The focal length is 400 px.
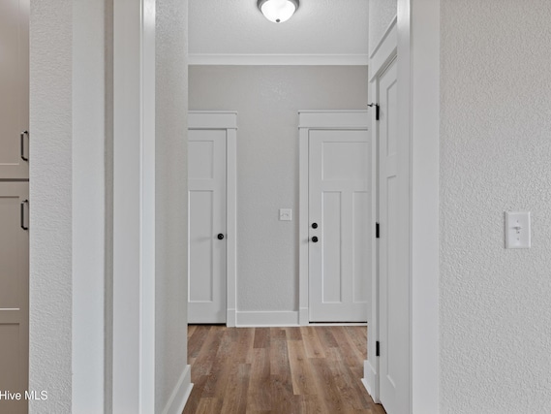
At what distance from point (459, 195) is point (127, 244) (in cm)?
105

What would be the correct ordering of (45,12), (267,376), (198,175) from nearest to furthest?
(45,12)
(267,376)
(198,175)

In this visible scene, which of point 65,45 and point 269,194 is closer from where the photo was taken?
point 65,45

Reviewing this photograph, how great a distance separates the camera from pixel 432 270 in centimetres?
122

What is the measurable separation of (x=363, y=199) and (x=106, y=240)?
9.63 ft

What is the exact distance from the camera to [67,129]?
1077mm

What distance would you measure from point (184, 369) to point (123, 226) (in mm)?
1320

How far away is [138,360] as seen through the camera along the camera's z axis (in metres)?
1.25

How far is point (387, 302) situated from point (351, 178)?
6.37ft

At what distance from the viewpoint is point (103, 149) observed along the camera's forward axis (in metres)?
1.24

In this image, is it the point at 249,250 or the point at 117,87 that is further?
the point at 249,250

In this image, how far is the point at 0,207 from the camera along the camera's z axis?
4.26ft

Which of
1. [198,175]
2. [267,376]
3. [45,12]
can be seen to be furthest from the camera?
[198,175]

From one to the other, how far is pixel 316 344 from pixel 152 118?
8.20ft

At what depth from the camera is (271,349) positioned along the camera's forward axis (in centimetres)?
312

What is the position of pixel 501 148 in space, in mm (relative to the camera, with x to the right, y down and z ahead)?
(706, -182, 1254)

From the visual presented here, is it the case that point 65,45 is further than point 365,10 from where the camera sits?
No

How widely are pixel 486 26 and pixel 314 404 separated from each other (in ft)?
6.37

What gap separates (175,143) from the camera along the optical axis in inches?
79.1

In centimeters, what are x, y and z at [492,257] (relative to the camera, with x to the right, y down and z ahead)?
(68, 16, 125)

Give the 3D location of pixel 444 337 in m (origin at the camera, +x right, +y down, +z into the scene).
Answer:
(0.53, 0.41, 1.24)

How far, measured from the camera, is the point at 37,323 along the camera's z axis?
108 cm

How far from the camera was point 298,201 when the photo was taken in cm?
381
